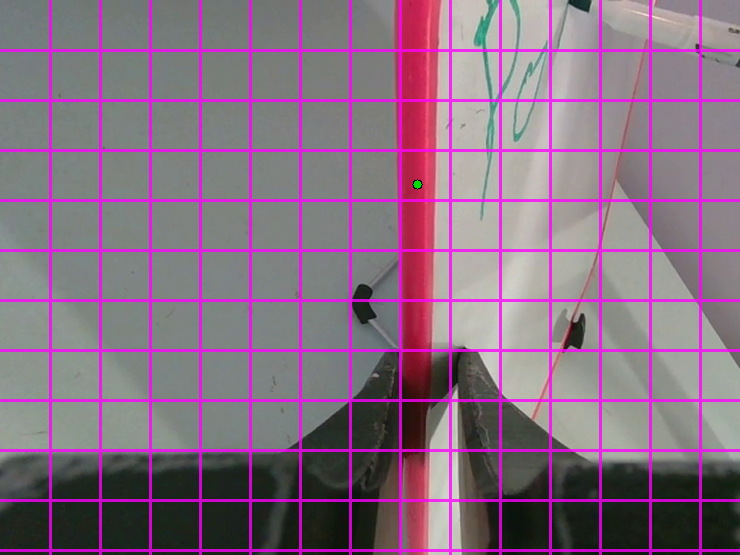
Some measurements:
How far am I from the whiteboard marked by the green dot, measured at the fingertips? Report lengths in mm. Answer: 66
